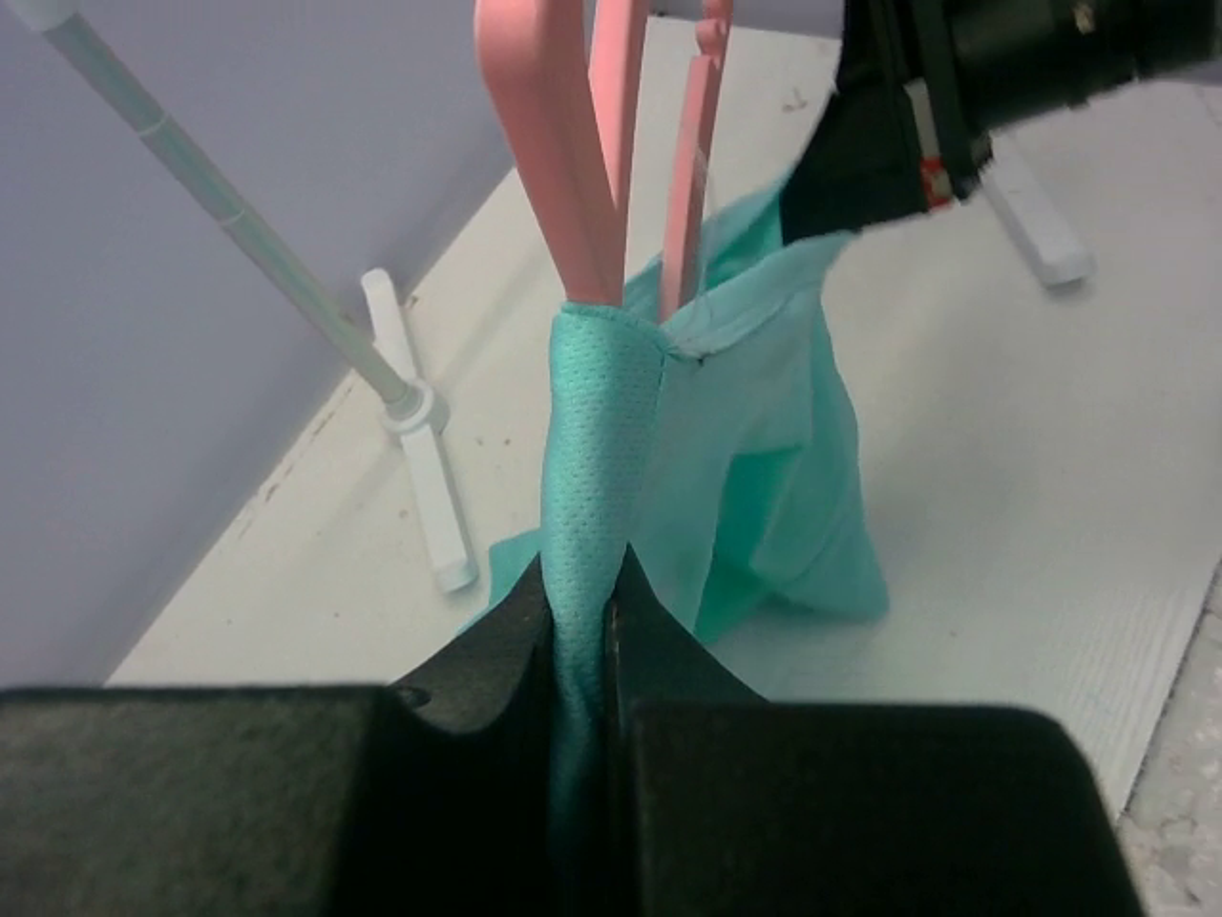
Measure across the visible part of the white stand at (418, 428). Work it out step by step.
True size ≈ 4.5 cm
Edges: (396, 436), (445, 419)
Apparent size = √((445 - 396)² + (436 - 419)²) = 52 px
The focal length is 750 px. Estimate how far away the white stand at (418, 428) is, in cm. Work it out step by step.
Depth = focal length × true size / apparent size = 750 × 4.5 / 52 = 64.9 cm
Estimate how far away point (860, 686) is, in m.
0.479
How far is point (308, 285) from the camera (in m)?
0.527
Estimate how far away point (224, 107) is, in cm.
59.9
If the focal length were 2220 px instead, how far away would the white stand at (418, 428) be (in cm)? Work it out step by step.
Depth = focal length × true size / apparent size = 2220 × 4.5 / 52 = 192.1 cm
